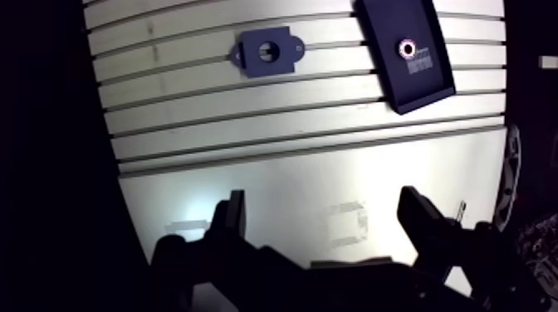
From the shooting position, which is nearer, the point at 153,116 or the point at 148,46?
the point at 148,46

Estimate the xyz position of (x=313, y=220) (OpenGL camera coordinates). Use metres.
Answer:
(0.088, -0.116, -0.592)

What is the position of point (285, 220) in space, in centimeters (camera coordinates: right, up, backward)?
(3.4, -11.4, -59.0)

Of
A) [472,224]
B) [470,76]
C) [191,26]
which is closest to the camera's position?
[191,26]

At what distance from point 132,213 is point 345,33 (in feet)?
1.68

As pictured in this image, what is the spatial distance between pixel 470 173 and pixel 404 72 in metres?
0.27

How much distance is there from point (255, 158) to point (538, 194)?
92.33 inches

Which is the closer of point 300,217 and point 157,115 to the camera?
point 157,115

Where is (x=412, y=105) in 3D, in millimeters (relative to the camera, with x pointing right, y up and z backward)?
(249, 91, -500)

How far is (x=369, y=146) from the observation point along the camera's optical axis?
54.6 centimetres

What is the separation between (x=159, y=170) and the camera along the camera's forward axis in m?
0.56

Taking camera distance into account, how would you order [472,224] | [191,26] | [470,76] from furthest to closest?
[472,224] > [470,76] > [191,26]

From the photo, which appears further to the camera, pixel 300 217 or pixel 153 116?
pixel 300 217

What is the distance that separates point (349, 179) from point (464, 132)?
0.848ft

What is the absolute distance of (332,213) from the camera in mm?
589

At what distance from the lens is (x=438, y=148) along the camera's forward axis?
0.55 m

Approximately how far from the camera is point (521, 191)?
1687mm

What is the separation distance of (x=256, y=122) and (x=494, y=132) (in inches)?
19.17

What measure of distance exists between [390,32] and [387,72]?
0.07 m

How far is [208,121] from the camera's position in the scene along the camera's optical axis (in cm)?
54.0

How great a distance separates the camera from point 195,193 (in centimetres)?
56.7

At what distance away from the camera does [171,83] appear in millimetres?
509

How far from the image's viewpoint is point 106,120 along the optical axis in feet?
1.73
